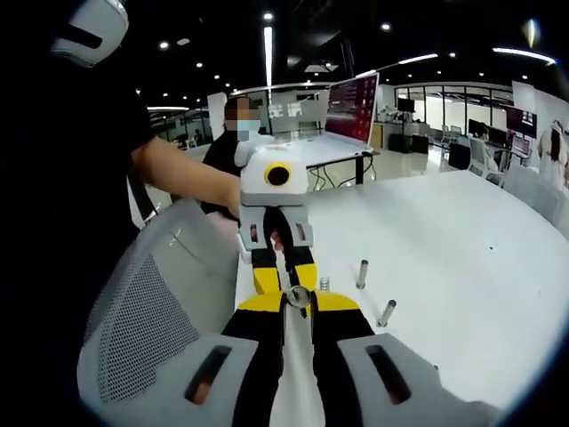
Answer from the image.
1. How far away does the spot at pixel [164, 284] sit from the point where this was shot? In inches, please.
8.1in
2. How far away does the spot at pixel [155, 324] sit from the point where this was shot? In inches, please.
6.1in
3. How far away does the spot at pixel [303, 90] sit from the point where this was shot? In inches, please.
197.6in
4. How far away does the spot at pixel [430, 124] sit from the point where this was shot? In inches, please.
165.0in
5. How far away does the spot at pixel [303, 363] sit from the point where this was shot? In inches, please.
7.2in
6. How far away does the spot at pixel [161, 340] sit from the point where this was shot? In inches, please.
5.8in
